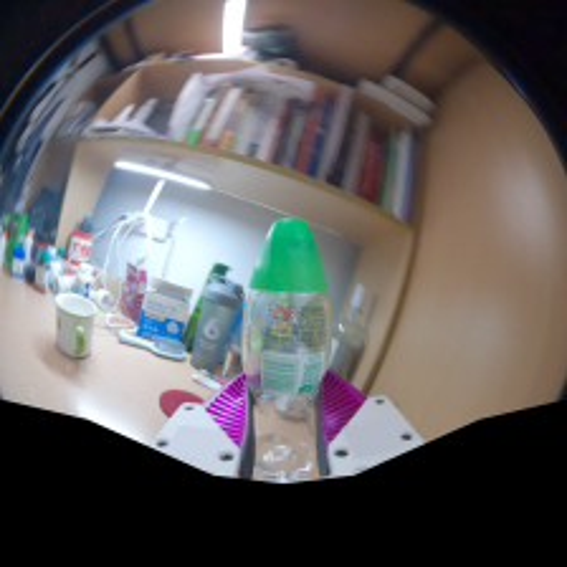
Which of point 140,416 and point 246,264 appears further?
point 246,264

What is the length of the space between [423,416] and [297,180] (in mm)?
481

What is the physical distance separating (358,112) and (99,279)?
2.999ft

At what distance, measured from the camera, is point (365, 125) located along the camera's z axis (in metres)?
0.418

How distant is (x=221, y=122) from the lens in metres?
0.390

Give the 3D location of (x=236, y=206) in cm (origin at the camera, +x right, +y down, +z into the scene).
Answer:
(-16.7, -27.1, 74.5)

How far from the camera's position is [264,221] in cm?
76.2

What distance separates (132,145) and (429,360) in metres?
0.773

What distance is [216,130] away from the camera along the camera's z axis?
39.0 centimetres

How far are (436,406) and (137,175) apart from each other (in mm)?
1129

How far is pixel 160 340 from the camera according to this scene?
0.458m

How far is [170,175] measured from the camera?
0.438 metres

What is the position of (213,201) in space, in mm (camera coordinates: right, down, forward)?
(-251, -292, 733)

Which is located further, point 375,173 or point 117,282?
point 117,282

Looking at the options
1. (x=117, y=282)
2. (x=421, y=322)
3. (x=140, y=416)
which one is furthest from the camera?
(x=117, y=282)

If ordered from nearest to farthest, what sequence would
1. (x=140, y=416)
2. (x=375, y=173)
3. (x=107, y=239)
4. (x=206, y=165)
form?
1. (x=140, y=416)
2. (x=206, y=165)
3. (x=375, y=173)
4. (x=107, y=239)

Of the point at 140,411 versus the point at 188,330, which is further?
the point at 188,330

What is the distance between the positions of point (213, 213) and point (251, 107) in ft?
1.342

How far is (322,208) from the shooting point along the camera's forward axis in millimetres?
502

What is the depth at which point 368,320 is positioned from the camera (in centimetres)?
51.2

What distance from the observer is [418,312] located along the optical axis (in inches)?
14.60

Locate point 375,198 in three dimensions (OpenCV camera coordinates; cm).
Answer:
(22.4, -20.3, 47.9)

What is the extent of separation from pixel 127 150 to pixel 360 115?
2.022 ft
